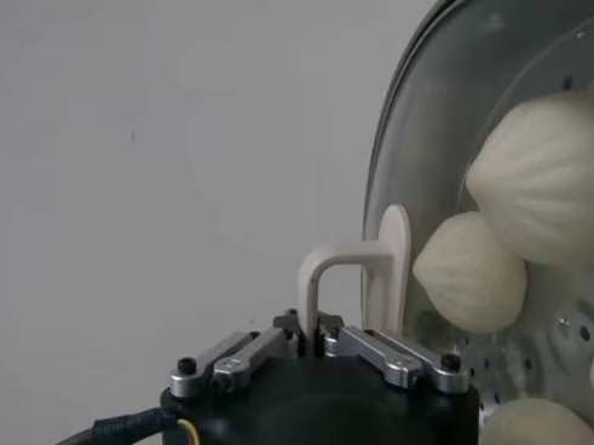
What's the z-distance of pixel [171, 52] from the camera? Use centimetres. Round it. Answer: 45
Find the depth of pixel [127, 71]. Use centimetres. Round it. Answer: 45
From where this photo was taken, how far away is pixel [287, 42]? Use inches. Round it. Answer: 18
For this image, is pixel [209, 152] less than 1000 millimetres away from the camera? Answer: Yes
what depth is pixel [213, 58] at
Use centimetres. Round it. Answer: 45
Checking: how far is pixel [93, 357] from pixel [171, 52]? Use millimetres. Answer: 370
